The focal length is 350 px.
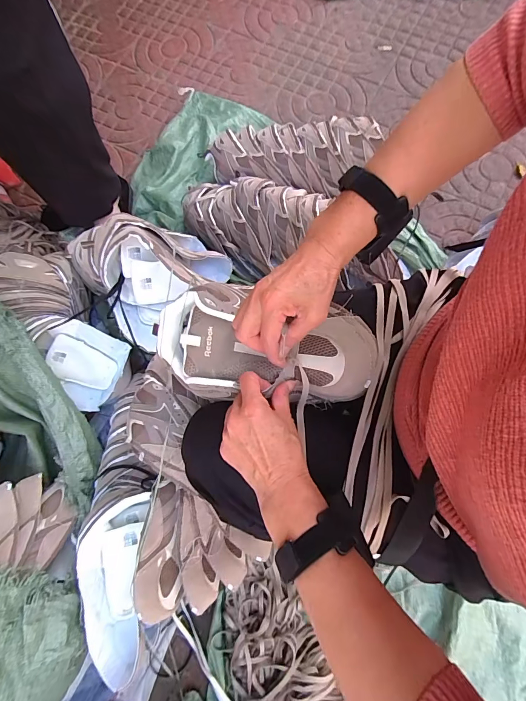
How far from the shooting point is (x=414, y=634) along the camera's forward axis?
0.807 ft

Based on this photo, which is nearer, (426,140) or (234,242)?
(426,140)

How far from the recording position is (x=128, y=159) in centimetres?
94.3

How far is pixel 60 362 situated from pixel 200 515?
0.42 metres

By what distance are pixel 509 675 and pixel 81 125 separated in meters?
1.24

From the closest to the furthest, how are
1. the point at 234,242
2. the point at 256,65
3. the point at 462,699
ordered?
the point at 462,699
the point at 234,242
the point at 256,65

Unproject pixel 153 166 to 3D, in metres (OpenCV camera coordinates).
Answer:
(-0.287, -0.484, 0.916)

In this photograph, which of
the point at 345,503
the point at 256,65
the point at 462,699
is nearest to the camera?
the point at 462,699

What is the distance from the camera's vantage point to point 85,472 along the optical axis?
2.023ft

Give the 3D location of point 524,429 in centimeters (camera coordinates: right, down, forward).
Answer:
(13.4, 4.1, 17.9)

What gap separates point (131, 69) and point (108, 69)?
6.6 cm

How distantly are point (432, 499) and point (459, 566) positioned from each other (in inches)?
3.09

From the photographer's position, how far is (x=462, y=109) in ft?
0.95

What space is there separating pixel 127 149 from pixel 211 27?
47.0cm

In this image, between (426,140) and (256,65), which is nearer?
(426,140)

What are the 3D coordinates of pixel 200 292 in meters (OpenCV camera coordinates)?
(-0.073, -0.068, 0.409)

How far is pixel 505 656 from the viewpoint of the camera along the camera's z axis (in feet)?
2.10

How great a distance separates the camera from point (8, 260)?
2.201 feet

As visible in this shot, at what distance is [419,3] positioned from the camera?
1017 millimetres

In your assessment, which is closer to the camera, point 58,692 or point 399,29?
point 58,692

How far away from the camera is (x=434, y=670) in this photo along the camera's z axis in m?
0.23

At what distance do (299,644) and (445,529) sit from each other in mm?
461

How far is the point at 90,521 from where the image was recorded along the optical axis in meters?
0.56
